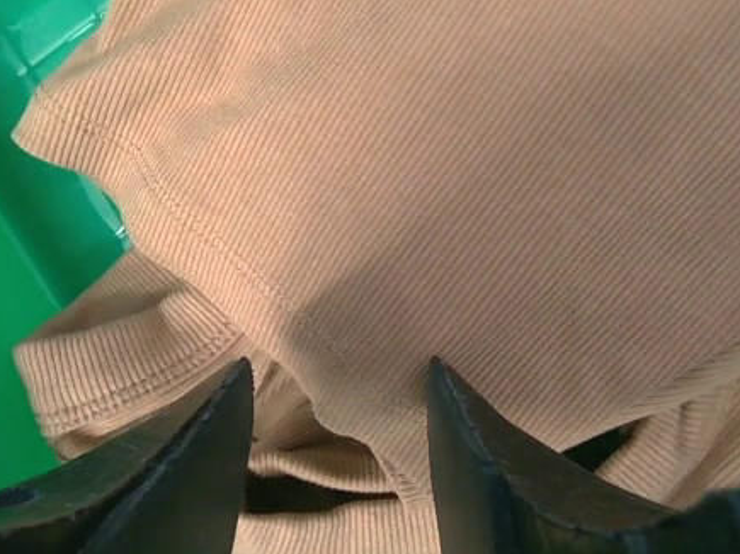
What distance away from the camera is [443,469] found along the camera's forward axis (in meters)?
0.116

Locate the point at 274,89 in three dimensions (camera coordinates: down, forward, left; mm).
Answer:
(-41, 145, 21)

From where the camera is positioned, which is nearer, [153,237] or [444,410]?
[444,410]

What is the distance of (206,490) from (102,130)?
0.096 m

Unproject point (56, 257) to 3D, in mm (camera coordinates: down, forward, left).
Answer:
(-6, 195, 92)

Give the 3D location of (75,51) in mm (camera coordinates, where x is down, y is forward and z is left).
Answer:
(-58, 172, 76)

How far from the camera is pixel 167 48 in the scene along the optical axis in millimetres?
152

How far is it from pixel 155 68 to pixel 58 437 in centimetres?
9.5

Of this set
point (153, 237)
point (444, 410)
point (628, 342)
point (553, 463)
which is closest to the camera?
point (553, 463)

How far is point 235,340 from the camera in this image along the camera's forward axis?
167 millimetres

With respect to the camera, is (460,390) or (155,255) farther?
(155,255)

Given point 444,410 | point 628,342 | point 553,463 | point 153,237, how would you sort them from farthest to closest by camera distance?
point 153,237
point 628,342
point 444,410
point 553,463

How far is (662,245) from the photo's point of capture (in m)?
0.133

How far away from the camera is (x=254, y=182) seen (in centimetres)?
14.7

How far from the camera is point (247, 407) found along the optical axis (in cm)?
13.8

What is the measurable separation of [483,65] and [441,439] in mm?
75

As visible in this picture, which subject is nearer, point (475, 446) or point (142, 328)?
point (475, 446)

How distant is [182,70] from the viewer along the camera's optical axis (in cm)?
15.2

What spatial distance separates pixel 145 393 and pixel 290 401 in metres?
0.037

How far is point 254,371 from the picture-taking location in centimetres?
16.5

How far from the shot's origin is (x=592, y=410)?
0.139 m

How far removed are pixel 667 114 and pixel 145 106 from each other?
0.371 feet
